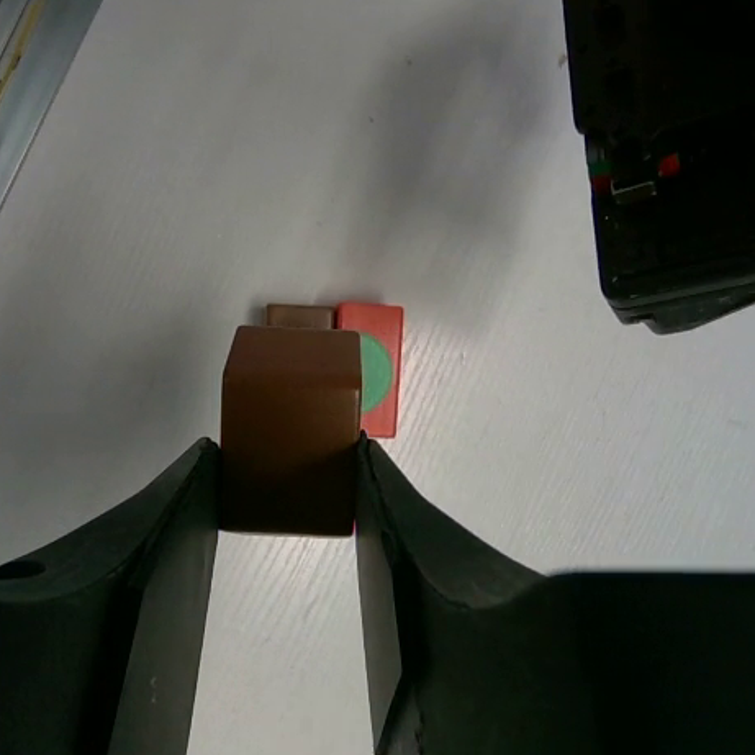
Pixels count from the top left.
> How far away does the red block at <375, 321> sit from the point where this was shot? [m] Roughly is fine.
~0.28 m
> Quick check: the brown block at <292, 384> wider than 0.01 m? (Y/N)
Y
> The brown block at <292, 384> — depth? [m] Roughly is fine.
~0.14 m
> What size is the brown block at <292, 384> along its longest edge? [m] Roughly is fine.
~0.05 m
